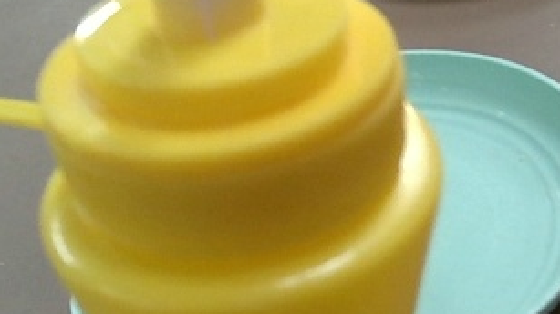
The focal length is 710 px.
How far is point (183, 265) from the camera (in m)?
0.06
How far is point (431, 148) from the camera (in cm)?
7.8
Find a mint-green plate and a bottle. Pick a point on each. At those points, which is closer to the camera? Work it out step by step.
Mint-green plate: at (526, 148), depth ~ 27.8 cm
Bottle: at (241, 199), depth ~ 6.0 cm
Compare the depths: 6.0 < 27.8
Closer: bottle
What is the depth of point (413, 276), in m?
0.07
